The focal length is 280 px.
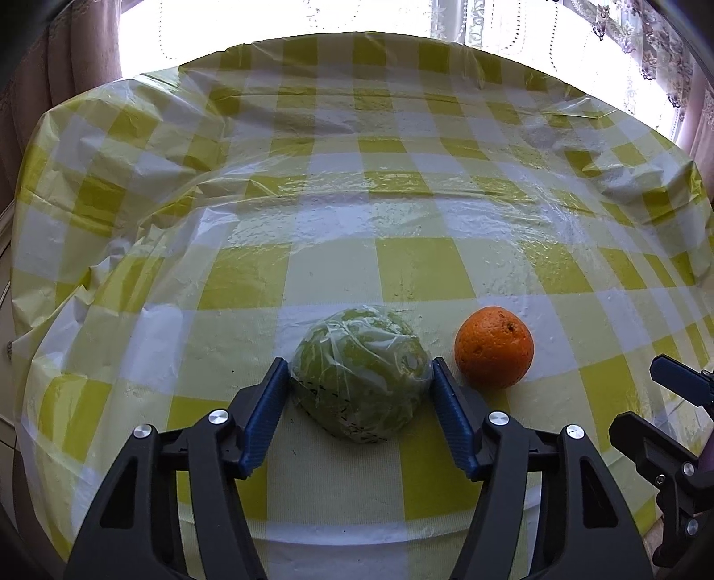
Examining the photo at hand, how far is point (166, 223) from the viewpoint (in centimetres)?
20.3

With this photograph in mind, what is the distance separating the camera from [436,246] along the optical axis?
18.2cm

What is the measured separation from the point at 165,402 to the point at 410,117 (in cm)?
42.5

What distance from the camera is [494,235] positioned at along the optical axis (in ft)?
0.630

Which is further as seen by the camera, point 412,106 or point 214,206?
point 412,106

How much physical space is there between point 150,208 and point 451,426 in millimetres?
321

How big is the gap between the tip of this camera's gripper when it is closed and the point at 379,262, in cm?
7.1

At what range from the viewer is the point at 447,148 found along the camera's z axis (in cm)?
30.9

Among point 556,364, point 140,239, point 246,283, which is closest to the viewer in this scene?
point 556,364

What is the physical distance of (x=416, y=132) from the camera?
327mm

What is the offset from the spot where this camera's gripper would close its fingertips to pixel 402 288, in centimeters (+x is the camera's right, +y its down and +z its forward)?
(2.6, -3.9, 2.8)

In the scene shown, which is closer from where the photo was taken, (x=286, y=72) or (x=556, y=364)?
(x=556, y=364)

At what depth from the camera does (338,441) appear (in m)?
0.106

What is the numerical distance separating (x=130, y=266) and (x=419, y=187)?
0.865 ft

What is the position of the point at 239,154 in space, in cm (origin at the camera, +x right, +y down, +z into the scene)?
(-15.2, -18.1, 29.4)

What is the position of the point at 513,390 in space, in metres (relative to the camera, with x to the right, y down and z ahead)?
(0.079, 0.048, 0.117)

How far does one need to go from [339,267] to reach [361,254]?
1.8cm

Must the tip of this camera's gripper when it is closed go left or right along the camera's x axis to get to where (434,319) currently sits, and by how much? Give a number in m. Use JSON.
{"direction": "right", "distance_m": 0.042}

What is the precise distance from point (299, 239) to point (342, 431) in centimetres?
13.4

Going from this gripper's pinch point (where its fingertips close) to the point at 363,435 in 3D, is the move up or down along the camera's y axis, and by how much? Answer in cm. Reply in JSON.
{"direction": "down", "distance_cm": 2.0}

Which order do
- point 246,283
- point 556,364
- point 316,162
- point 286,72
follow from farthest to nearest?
point 286,72 → point 316,162 → point 246,283 → point 556,364

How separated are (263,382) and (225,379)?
1.62 inches

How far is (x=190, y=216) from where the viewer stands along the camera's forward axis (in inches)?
8.18

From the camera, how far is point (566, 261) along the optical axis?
0.177 m

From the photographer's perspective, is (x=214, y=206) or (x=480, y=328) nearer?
(x=480, y=328)

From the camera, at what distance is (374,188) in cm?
23.2

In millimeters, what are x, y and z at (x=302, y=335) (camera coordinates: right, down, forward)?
(-29, 20, 139)
